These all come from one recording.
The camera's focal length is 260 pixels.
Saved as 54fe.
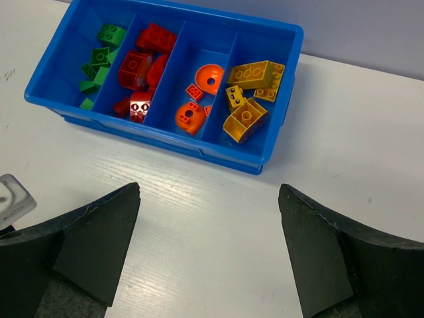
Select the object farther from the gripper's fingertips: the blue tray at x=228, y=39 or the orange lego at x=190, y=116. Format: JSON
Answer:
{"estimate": "blue tray"}
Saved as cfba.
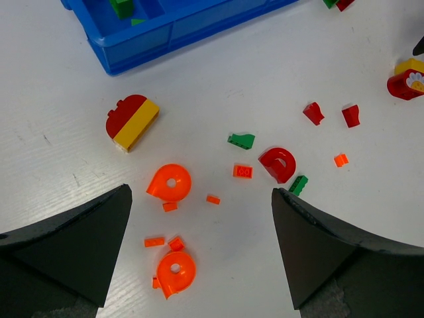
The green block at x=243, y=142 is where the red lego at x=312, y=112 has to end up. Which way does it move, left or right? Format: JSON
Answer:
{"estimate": "left"}
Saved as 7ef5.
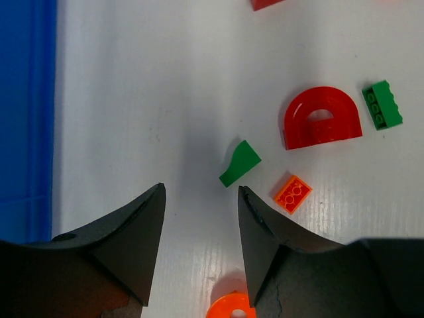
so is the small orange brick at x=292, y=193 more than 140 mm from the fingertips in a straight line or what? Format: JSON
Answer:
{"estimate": false}
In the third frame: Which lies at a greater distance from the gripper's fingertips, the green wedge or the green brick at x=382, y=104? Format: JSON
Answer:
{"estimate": "green brick"}
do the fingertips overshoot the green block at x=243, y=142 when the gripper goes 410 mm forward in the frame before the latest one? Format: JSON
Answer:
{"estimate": true}
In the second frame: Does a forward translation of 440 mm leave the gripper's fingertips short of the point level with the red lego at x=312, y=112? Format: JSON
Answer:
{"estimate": false}
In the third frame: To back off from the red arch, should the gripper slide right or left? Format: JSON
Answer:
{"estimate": "left"}
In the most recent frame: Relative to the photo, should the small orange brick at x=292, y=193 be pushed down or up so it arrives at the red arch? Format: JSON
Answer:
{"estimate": "up"}
